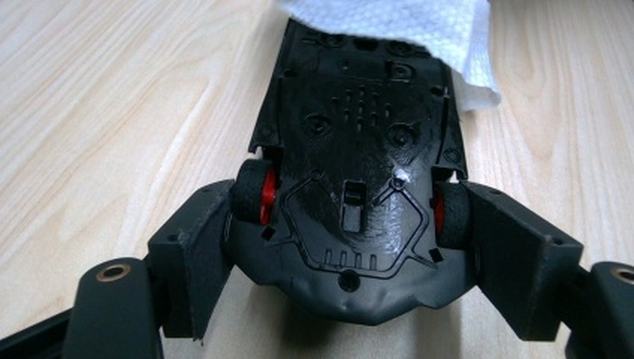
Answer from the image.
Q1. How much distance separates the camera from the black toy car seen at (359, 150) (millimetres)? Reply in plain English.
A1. Along the camera's viewing axis, the black toy car seen at (359, 150) is 87 mm out.

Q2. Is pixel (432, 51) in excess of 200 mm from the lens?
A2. No

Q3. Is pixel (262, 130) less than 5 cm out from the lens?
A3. No

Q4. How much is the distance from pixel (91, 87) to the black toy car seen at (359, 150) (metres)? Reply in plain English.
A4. The Euclidean distance from pixel (91, 87) to the black toy car seen at (359, 150) measures 0.159 m.

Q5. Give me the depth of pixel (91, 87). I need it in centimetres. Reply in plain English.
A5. Looking through the camera, pixel (91, 87) is about 16.9 cm away.

